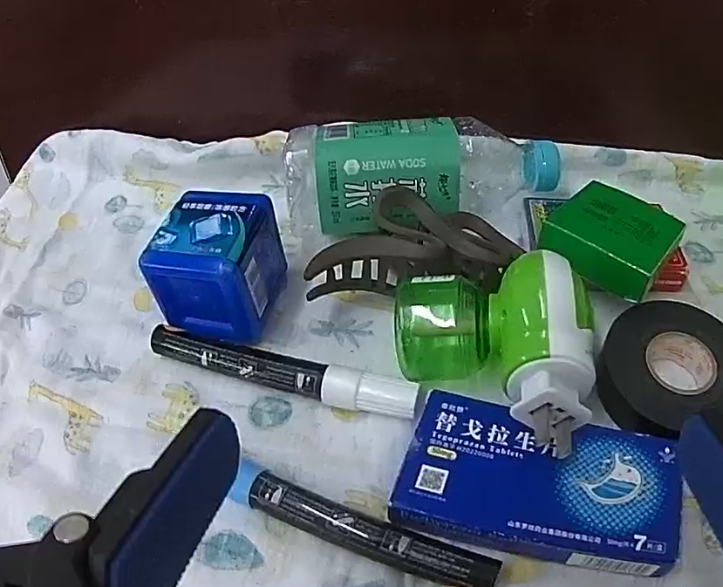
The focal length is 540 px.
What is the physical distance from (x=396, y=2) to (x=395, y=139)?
0.088 m

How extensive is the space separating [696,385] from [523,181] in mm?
152

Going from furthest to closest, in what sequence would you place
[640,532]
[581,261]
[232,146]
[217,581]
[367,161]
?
[232,146] → [367,161] → [581,261] → [217,581] → [640,532]

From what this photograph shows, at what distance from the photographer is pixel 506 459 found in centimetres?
18.5

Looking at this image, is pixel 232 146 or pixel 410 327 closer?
pixel 410 327

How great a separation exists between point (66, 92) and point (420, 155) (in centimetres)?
28.1

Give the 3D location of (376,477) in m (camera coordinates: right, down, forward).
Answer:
(0.004, 0.073, 0.204)

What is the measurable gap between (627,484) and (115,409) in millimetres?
226

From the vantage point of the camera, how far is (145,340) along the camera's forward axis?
26.4cm

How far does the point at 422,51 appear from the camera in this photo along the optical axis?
0.292 m

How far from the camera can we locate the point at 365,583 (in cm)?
17.3

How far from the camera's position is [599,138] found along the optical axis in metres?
0.310

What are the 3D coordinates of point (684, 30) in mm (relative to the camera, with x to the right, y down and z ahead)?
(186, -158, 247)

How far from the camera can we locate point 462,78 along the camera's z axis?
0.300m

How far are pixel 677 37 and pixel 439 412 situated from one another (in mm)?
258

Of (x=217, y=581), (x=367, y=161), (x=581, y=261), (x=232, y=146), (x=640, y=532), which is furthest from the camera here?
(x=232, y=146)

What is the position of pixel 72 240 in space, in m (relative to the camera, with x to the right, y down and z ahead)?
(-0.201, -0.032, 0.328)

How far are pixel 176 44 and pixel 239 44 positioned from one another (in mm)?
46

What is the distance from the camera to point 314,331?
260 mm

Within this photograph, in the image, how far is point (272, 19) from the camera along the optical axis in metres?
0.290

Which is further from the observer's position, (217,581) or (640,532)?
(217,581)

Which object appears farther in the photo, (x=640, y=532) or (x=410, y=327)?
(x=410, y=327)

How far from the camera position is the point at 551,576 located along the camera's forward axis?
0.166 m
